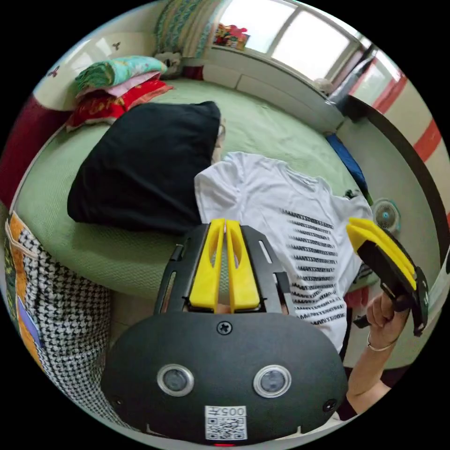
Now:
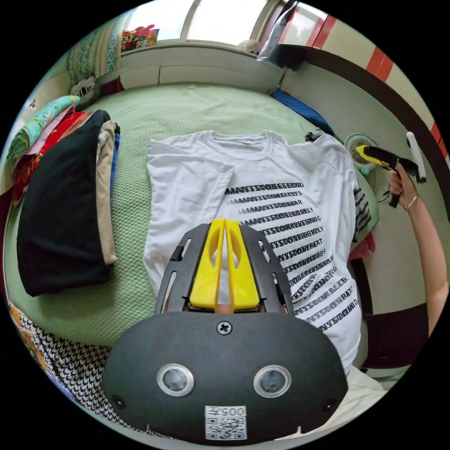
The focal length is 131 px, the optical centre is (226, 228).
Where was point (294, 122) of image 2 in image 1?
[339, 172]
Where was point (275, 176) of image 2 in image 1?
[318, 215]
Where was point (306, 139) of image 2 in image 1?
[346, 194]
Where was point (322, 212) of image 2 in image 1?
[340, 251]
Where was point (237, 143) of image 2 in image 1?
[300, 180]
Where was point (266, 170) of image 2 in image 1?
[313, 208]
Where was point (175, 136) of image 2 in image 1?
[260, 155]
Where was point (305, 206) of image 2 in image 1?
[331, 243]
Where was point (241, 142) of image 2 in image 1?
[302, 180]
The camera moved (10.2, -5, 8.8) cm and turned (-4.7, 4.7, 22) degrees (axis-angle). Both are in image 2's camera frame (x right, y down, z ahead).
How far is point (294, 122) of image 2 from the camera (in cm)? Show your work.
Same point in image 1: (339, 172)
Lens distortion: too large to triangulate
Estimated depth ≈ 52.0 cm
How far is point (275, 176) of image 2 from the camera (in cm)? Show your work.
Same point in image 1: (318, 215)
Lens distortion: too large to triangulate
Estimated depth ≈ 26.9 cm
